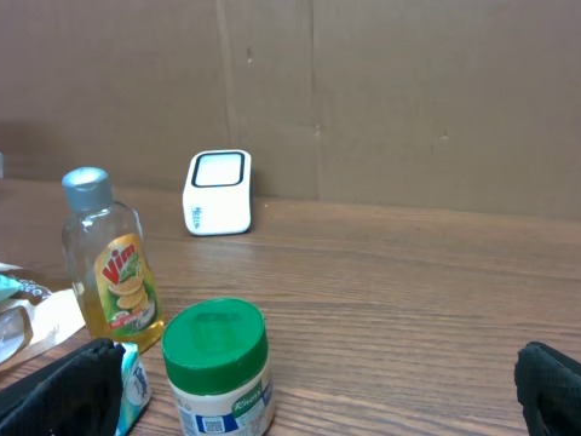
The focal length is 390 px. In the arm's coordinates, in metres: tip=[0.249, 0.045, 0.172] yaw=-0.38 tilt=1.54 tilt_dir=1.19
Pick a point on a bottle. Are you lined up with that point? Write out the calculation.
Bottle: pixel (116, 291)
Where the gripper would land if it went straight down: below the image
Gap right in the image ≈ -0.175 m
Gap up in the image ≈ 0.185 m
Image right, in the arm's axes = (cos(yaw), sin(yaw)) = (cos(-0.38), sin(-0.38)) = (0.929, -0.371)
Image up, in the arm's axes = (-sin(yaw), cos(yaw)) = (0.371, 0.929)
Move = gap right × image right + gap up × image up = -0.175 × (0.929, -0.371) + 0.185 × (0.371, 0.929) = (-0.094, 0.237) m
Target = tip + move = (0.249, 0.045) + (-0.094, 0.237) = (0.155, 0.282) m
Distance to move = √((-0.094)² + 0.237²) = 0.255 m
Lined up (within 0.02 m)? 0.255 ≥ 0.02, so no
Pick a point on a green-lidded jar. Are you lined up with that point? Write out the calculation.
Green-lidded jar: pixel (216, 339)
Where the gripper would land if it went straight down: below the image
Gap right in the image ≈ -0.074 m
Gap up in the image ≈ 0.117 m
Image right, in the arm's axes = (cos(yaw), sin(yaw)) = (cos(-0.38), sin(-0.38)) = (0.929, -0.371)
Image up, in the arm's axes = (-sin(yaw), cos(yaw)) = (0.371, 0.929)
Move = gap right × image right + gap up × image up = -0.074 × (0.929, -0.371) + 0.117 × (0.371, 0.929) = (-0.025, 0.136) m
Target = tip + move = (0.249, 0.045) + (-0.025, 0.136) = (0.224, 0.181) m
Distance to move = √((-0.025)² + 0.136²) = 0.138 m
Lined up (within 0.02 m)? 0.138 ≥ 0.02, so no
